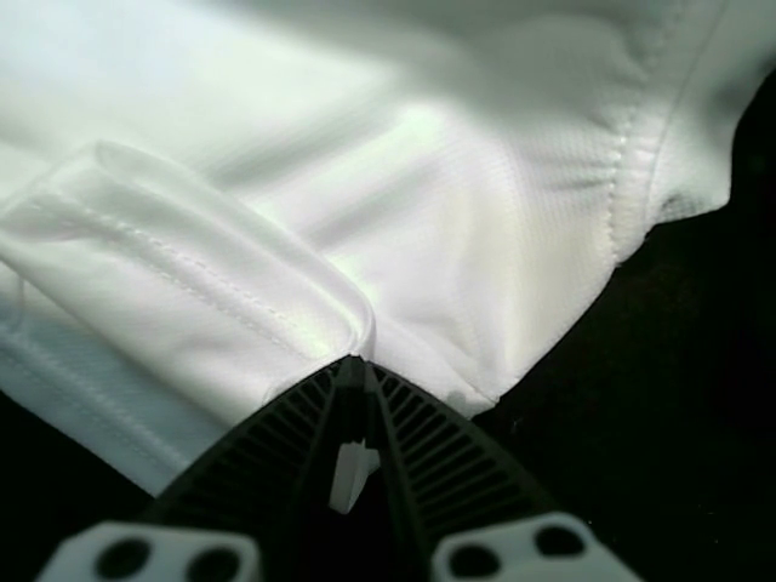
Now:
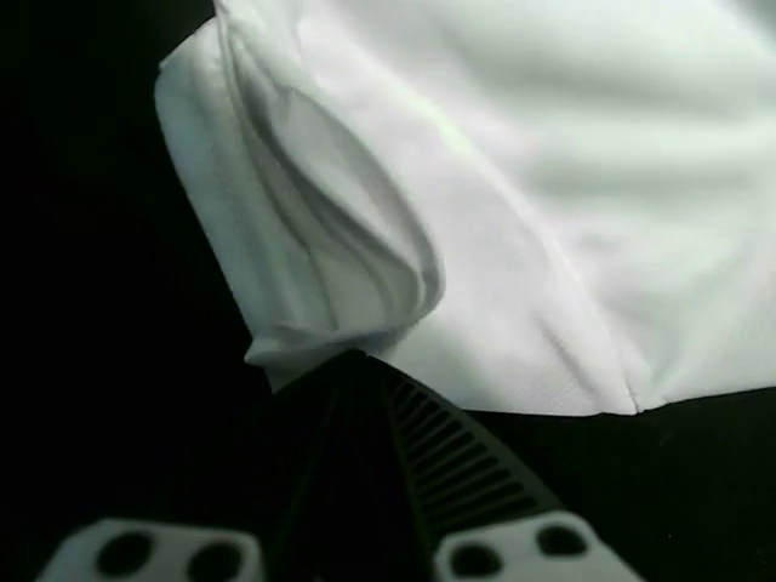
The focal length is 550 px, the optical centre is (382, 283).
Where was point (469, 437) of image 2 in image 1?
on the gripper
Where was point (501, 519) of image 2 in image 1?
on the gripper
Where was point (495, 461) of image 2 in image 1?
on the gripper
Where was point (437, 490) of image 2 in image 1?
on the gripper
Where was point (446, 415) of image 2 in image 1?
on the gripper
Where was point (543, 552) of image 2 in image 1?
on the gripper
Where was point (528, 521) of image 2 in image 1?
on the gripper
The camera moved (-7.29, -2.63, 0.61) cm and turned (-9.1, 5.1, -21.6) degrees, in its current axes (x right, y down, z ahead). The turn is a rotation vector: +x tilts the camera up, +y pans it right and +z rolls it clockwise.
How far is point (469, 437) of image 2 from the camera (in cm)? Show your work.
In image 1: it moves with the camera, so can't triangulate
Estimated depth: about 11.0 cm
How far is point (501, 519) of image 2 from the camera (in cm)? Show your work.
In image 1: it moves with the camera, so can't triangulate
Estimated depth: about 8.9 cm
